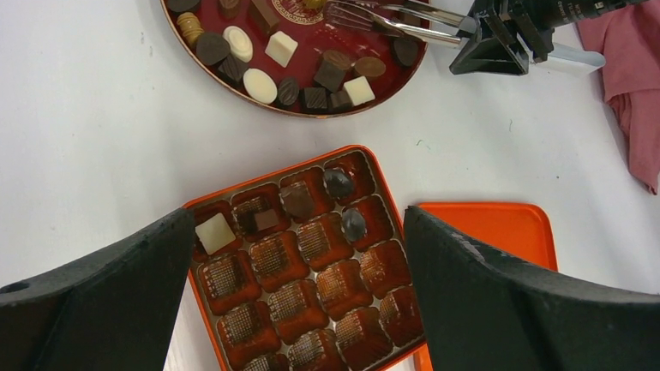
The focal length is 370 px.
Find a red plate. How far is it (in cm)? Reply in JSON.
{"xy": [320, 37], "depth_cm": 40.9}
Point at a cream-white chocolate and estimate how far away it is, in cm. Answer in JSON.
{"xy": [282, 44], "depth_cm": 37.0}
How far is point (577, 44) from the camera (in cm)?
52.4
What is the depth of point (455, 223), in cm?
40.7
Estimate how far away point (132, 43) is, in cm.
35.6
